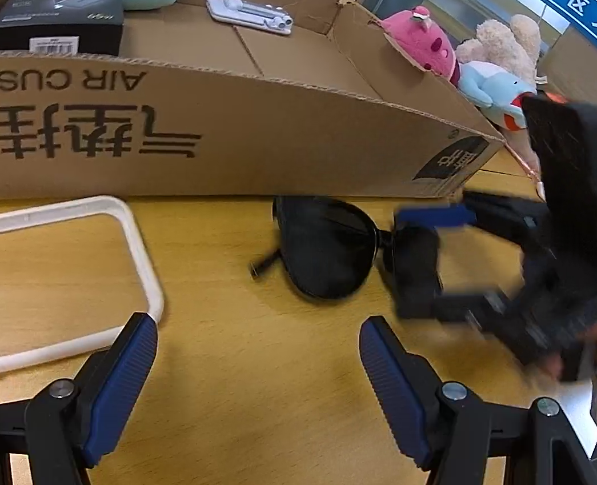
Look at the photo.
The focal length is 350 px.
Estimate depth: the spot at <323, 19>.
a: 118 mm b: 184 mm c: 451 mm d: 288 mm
c

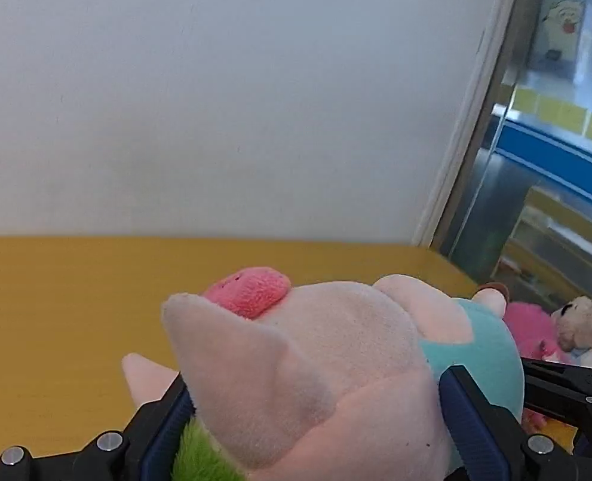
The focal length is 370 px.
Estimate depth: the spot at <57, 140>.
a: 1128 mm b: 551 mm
b

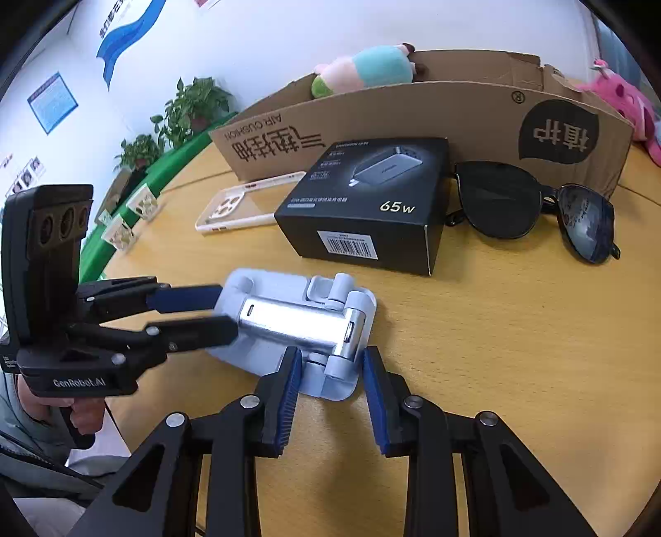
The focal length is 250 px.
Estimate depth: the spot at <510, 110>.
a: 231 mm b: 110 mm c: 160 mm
b

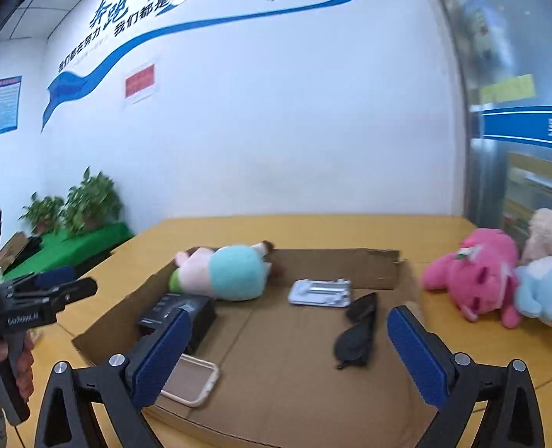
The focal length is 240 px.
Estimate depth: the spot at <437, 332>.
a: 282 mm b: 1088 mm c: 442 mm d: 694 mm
a

